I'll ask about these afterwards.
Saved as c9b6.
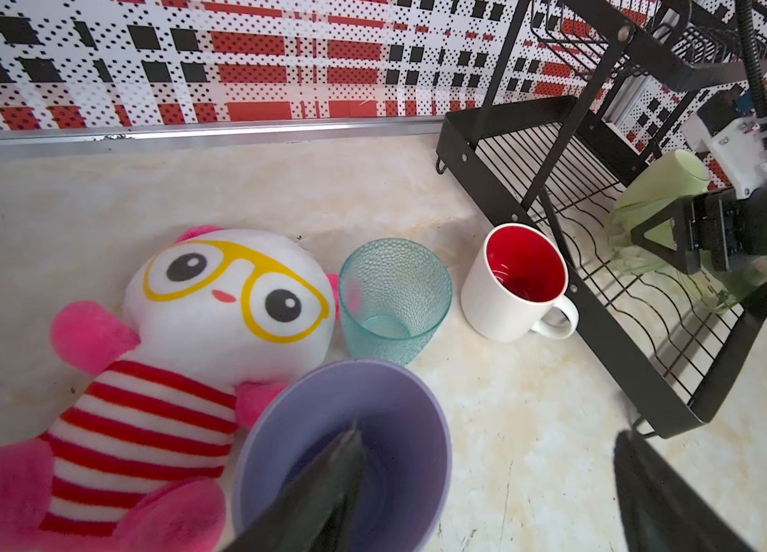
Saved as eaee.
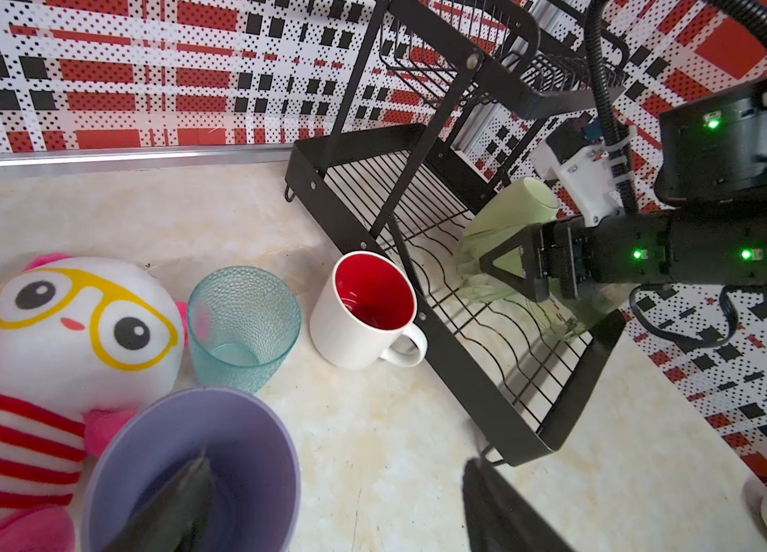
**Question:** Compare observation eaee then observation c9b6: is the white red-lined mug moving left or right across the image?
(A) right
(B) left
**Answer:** (A)

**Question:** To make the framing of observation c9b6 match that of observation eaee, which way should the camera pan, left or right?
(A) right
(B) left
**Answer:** (A)

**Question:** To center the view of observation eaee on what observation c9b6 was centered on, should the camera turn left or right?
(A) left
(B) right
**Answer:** (A)

